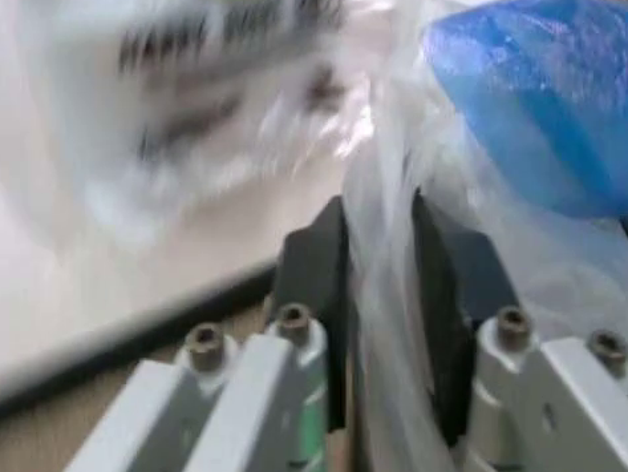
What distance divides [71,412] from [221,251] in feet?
0.69

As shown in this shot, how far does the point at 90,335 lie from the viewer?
503 millimetres

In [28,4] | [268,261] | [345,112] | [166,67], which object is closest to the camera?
[28,4]

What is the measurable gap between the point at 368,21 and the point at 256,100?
12.5 centimetres

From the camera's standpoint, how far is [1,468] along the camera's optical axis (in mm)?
473

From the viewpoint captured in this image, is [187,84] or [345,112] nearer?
[187,84]

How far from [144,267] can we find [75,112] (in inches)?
7.94

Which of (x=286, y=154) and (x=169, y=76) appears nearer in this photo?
(x=169, y=76)

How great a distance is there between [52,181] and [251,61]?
0.18m

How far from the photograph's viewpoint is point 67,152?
1.076ft

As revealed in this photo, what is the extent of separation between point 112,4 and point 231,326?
1.146 feet

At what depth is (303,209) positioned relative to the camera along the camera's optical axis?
58.5 cm

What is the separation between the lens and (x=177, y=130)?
0.39 m

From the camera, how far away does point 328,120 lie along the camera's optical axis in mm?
475

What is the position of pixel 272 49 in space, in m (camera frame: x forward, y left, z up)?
(0.417, 0.038, 0.133)

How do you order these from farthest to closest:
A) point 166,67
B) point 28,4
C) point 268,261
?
point 268,261 → point 166,67 → point 28,4

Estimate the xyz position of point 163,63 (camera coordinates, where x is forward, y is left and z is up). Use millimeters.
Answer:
(356, 120, 104)

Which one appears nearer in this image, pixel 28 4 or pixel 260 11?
pixel 28 4

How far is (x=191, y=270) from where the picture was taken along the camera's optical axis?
536 millimetres

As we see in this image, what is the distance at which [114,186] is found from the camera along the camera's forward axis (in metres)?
0.36

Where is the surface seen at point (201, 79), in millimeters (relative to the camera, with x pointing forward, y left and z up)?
(382, 97, 102)

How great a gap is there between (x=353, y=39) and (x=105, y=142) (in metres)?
0.24

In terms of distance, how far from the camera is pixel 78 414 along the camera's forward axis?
0.51m
